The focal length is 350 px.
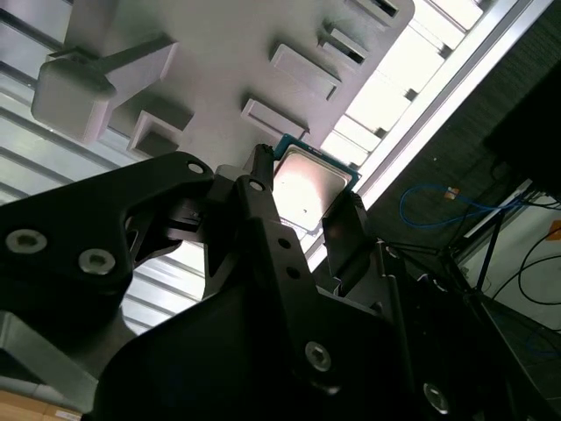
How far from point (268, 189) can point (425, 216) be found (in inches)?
54.75

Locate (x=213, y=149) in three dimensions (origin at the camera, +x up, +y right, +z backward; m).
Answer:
(0.053, -0.059, -0.311)

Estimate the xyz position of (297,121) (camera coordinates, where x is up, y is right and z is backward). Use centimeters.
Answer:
(7.4, 1.5, -29.7)

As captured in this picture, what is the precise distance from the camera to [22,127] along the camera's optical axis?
1.014 ft

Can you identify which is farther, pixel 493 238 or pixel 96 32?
pixel 493 238

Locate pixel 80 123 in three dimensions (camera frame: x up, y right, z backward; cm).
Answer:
(3.9, -9.1, -15.6)

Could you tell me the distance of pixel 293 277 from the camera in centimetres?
8.2

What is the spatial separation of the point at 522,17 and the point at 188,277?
0.395 meters

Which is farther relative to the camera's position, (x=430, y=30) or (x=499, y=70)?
(x=499, y=70)

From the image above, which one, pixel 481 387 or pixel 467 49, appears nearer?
pixel 481 387

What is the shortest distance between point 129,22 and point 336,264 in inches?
9.61

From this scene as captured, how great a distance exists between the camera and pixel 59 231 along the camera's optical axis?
0.067 metres

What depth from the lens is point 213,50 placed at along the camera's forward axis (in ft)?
0.879

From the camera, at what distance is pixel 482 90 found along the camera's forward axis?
1.112 meters

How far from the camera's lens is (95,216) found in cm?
7.4

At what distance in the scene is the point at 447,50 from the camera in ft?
0.898

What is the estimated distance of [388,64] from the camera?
27.9 cm

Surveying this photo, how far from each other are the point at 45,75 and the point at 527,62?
132.6cm

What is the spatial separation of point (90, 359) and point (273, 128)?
0.825 ft

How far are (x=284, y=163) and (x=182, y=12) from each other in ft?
0.611

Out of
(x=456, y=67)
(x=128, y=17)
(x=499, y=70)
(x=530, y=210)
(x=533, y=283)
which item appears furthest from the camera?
(x=533, y=283)

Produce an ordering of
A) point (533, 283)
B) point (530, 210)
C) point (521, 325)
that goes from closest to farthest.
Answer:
point (530, 210)
point (533, 283)
point (521, 325)

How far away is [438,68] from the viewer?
281 millimetres
